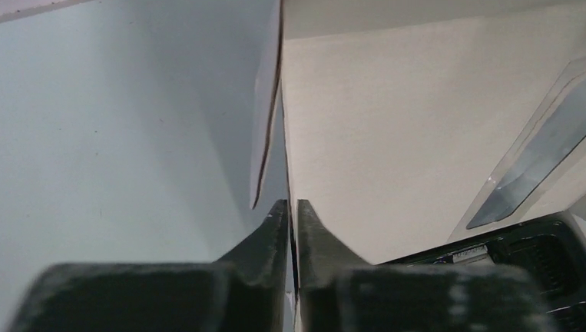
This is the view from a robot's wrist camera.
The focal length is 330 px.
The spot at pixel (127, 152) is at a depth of 36.4 cm.
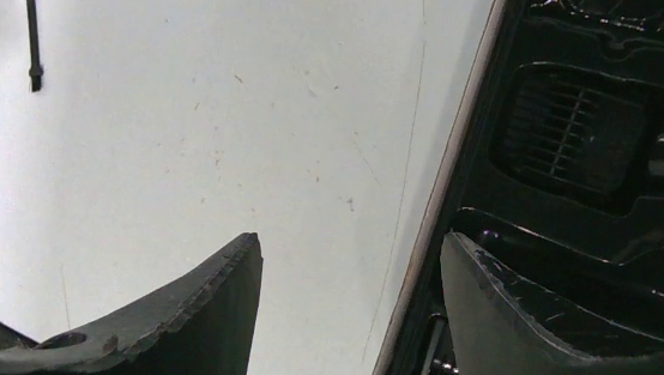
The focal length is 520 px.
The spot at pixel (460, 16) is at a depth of 26.9 cm.
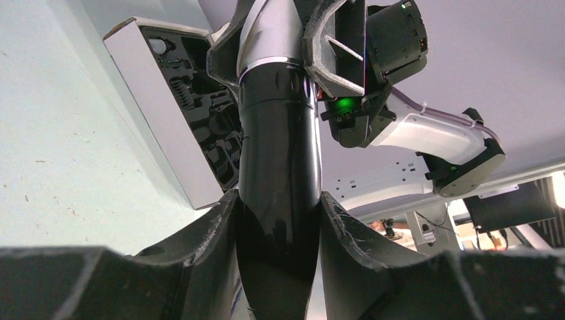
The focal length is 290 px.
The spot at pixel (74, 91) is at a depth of 32.1 cm.
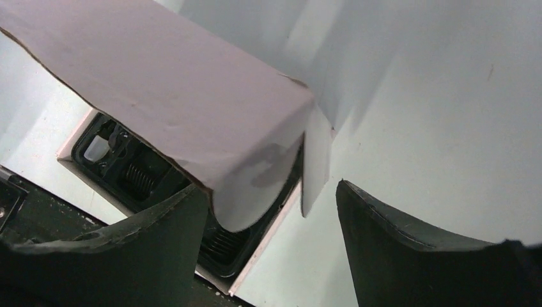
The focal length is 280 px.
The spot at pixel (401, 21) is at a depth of 37.6 cm.
